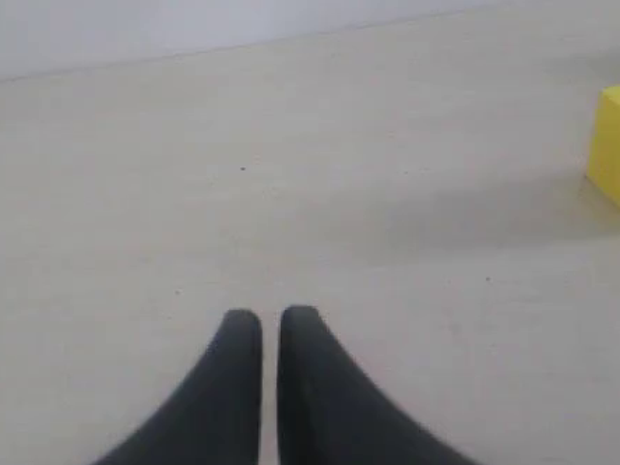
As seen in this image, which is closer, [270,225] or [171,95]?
[270,225]

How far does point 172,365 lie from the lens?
0.347 meters

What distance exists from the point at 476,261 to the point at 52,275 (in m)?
0.250

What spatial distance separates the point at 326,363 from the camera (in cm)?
9.5

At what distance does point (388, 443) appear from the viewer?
75mm

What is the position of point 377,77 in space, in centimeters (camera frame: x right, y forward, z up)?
(5.8, 58.7, 13.3)

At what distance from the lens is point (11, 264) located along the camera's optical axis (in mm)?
426

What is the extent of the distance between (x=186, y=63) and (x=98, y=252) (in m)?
0.291

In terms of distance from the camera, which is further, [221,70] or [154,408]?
[221,70]

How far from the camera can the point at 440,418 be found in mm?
310

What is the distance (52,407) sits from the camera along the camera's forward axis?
333mm

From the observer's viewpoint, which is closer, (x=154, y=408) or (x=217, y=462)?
(x=217, y=462)

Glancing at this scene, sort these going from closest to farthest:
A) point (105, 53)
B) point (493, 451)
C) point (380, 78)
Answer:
point (493, 451) < point (380, 78) < point (105, 53)

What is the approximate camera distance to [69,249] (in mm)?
434

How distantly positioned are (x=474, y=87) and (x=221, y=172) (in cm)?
21.8

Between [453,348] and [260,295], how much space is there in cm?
10.7

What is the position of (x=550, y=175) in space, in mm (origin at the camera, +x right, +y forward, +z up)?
(152, 447, 37)

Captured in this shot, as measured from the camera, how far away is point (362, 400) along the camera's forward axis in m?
0.086

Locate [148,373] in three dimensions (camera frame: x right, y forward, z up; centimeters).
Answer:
(-8.1, 34.3, -7.0)

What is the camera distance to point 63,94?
628mm

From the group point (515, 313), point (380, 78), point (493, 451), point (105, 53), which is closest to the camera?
point (493, 451)

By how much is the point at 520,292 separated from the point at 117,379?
0.689ft

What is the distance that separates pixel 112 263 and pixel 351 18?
39.6cm
